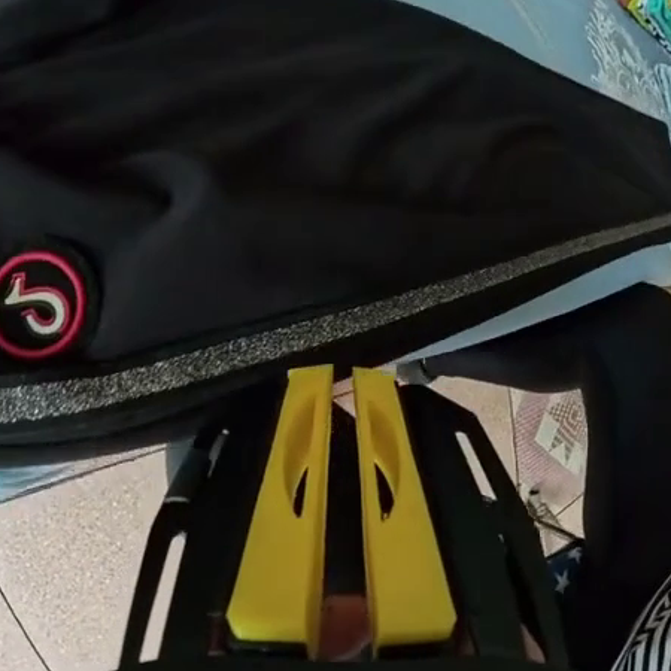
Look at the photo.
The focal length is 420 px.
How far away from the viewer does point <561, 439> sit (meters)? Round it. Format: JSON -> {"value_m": 1.21}
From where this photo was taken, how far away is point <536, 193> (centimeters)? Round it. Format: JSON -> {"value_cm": 32}
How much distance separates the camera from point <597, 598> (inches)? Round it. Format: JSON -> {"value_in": 12}
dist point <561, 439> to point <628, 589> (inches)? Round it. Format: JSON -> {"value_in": 41}
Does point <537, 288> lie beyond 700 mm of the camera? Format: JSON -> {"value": false}
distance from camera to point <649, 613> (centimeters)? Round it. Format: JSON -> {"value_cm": 24}
